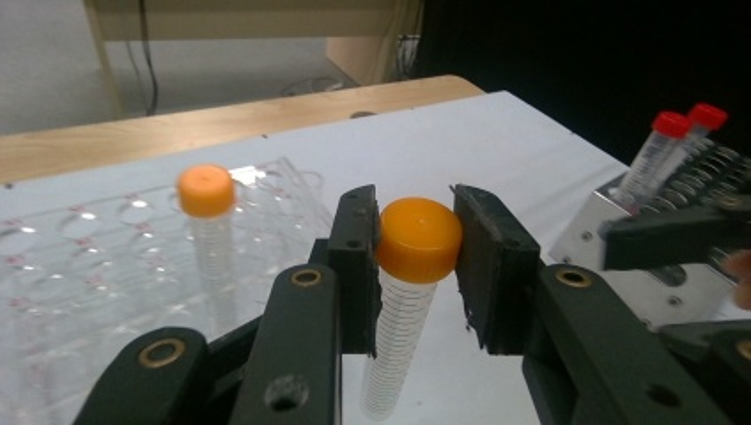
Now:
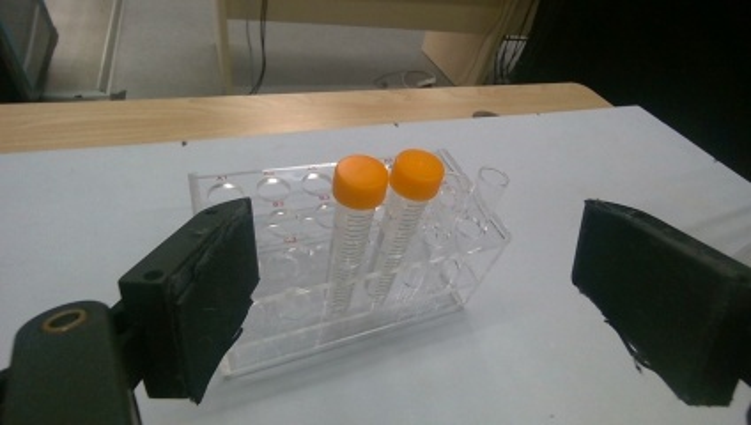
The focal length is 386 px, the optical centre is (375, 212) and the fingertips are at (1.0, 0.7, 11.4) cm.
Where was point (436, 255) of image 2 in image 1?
[270, 267]
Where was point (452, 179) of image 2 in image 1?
[291, 186]
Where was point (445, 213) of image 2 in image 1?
[283, 222]
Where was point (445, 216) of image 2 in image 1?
[283, 225]
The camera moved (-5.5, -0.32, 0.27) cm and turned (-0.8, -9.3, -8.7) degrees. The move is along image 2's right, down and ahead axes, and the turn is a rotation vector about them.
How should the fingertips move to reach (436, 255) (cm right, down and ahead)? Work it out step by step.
Match in image 1: (270, 267)
Lens distortion: small
Corrected for the turn = (270, 267) rotated by (0.8, 9.3, 8.7) degrees = (328, 249)
Parallax in x = 328 - 436 = -108 px
Pixels from centre = 328 - 375 = -47 px
Depth = (focal length × move right - pixels from centre × move ahead) / parallax = (386 × (-5.5) - (-47) × 0.27) / (-108) = (-2123 - (-12.69)) / (-108) = -2110.31 / (-108) = 19.5 cm
Right of the camera = (x - centre x) × depth / focal length = (436 - 375) × 19.5 / 386 = 3.1 cm
Down from the camera = (y - centre y) × depth / focal length = (255 - 212) × 19.5 / 386 = 2.2 cm
From the fingertips = (right, down, depth) - fingertips = (3.1, 2.2, 19.5) - (1.0, 0.7, 11.4) = (2.1, 1.5, 8.1) cm
Between the fingers? no
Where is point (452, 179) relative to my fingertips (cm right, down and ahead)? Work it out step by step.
Match in image 1: (291, 186)
Lens distortion: small
Corrected for the turn = (291, 186) rotated by (0.8, 9.3, 8.7) degrees = (360, 174)
Parallax in x = 360 - 452 = -92 px
Pixels from centre = 360 - 375 = -15 px
Depth = (focal length × move right - pixels from centre × move ahead) / parallax = (386 × (-5.5) - (-15) × 0.27) / (-92) = (-2123 - (-4.05)) / (-92) = -2118.95 / (-92) = 23.0 cm
Right of the camera = (x - centre x) × depth / focal length = (452 - 375) × 23.0 / 386 = 4.6 cm
Down from the camera = (y - centre y) × depth / focal length = (179 - 212) × 23.0 / 386 = -2.0 cm
From the fingertips = (right, down, depth) - fingertips = (4.6, -2.0, 23.0) - (1.0, 0.7, 11.4) = (3.6, -2.7, 11.6) cm
Between the fingers? no
